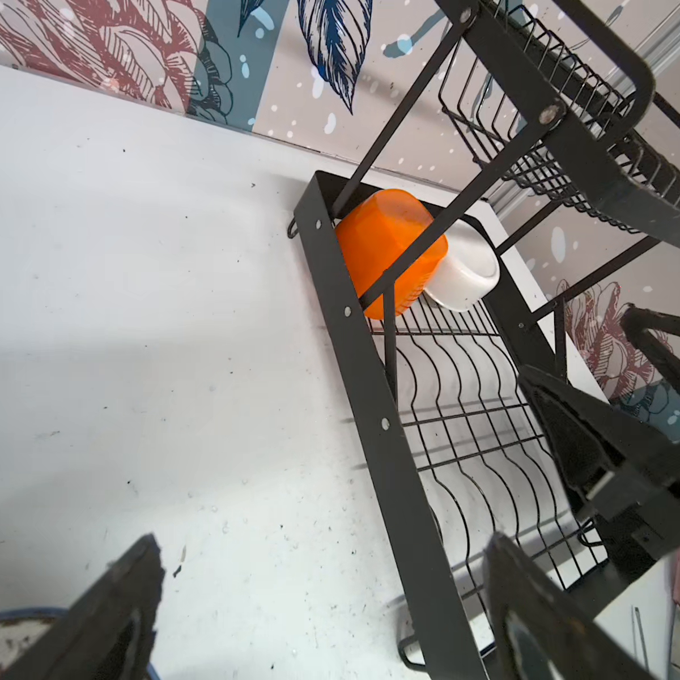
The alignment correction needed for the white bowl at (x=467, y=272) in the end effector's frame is 172 mm to the right and 51 mm down.
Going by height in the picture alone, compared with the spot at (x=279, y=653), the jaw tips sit higher.
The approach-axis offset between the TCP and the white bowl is 352 mm.
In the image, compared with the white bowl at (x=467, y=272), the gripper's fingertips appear lower.
